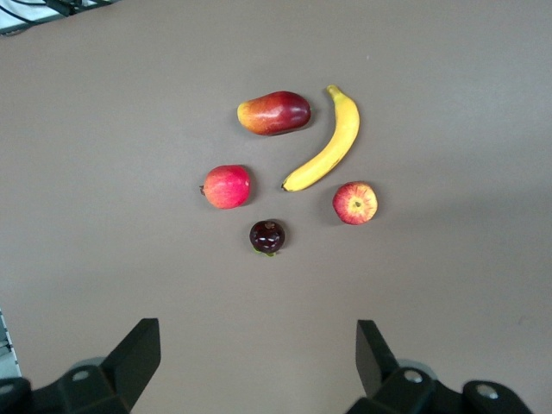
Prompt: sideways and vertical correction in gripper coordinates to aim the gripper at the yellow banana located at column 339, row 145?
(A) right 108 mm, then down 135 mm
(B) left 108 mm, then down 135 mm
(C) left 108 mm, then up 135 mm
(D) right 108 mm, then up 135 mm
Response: D

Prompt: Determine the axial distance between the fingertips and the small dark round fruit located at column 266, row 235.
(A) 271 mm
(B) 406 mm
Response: B

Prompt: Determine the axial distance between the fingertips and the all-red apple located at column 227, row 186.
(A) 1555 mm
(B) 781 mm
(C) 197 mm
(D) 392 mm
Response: D

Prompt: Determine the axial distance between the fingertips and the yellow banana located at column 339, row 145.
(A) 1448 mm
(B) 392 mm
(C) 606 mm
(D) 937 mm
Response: B

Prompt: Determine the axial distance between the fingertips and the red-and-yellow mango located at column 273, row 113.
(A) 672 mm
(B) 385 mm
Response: B

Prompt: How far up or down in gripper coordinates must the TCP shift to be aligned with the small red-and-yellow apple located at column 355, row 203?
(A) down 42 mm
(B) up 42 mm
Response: B

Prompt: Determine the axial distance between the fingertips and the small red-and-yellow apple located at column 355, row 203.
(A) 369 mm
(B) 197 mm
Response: A

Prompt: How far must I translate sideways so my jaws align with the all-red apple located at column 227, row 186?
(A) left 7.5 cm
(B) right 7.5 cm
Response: A

